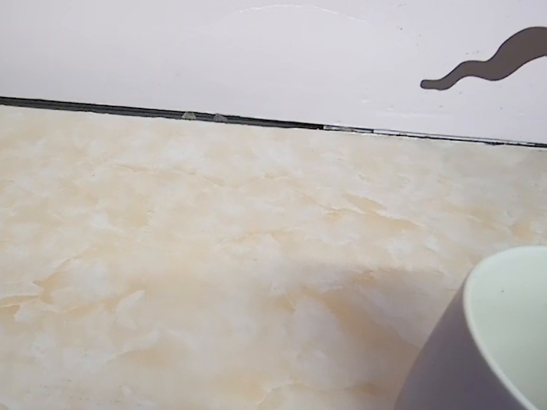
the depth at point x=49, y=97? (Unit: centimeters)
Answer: 42.6
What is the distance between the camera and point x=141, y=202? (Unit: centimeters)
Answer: 31.8
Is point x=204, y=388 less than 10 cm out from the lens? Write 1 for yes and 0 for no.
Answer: 0
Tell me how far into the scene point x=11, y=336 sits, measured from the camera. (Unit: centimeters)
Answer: 21.2
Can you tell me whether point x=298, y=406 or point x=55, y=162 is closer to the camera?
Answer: point x=298, y=406
